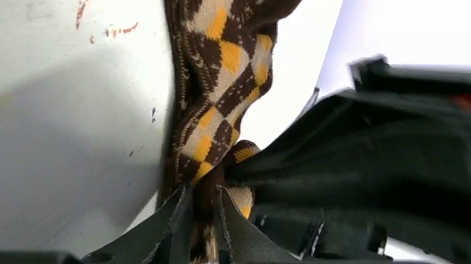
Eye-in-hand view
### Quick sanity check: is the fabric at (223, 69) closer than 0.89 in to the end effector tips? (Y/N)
N.

